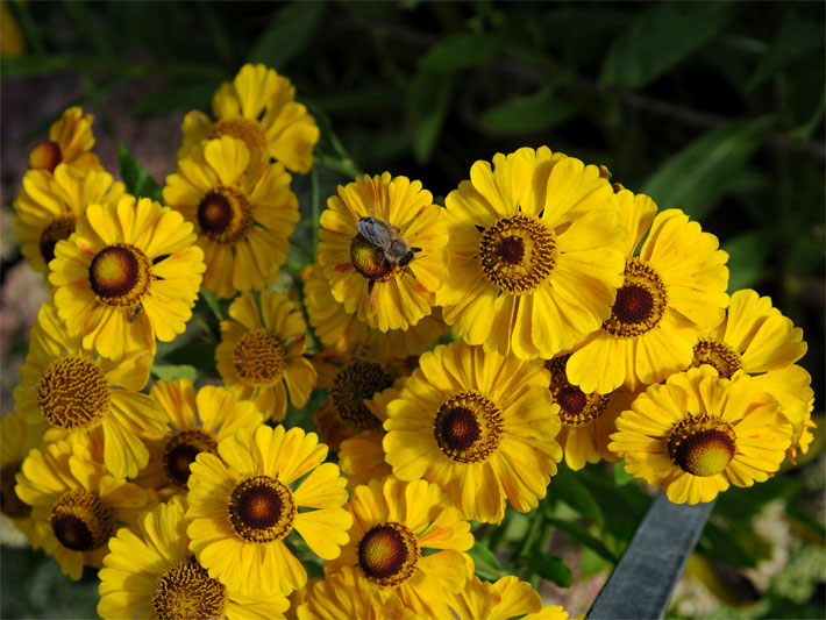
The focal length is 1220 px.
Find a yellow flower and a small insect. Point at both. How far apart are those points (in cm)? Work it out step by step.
Yellow flower: at (531, 254), depth: about 28.1 cm
Small insect: at (387, 241), depth: about 27.5 cm
Offset in the image plane: about 3.3 cm
Depth offset = 28.1 - 27.5 = 0.6 cm
Total distance = sqrt(offset in the image plane^2 + depth offset^2) = sqrt(3.3^2 + 0.6^2) = 3.4 cm
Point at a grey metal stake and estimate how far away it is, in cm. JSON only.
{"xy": [652, 562], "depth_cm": 32.0}
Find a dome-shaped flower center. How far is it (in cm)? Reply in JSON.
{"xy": [518, 254], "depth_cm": 27.8}
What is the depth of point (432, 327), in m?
0.301
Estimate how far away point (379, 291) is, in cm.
28.4
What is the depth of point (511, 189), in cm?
28.3
